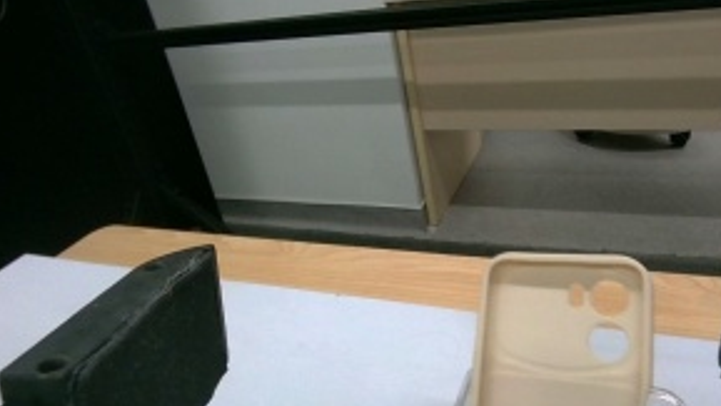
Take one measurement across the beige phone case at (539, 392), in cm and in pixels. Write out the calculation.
Real span ≈ 7.7 cm
Edges: (474, 391), (644, 394)
Span in pixels = sqrt((644 - 474)^2 + (394 - 391)^2) = 170 px
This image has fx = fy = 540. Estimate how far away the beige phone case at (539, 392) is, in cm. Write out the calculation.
Distance = focal length * real span / span in pixels = 540 * 7.7 / 170 = 24.5 cm
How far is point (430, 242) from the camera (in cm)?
164.8
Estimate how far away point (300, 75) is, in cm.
153.5
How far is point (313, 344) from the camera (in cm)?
41.1
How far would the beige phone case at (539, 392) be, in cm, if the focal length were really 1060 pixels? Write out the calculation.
Distance = focal length * real span / span in pixels = 1060 * 7.7 / 170 = 48.0 cm
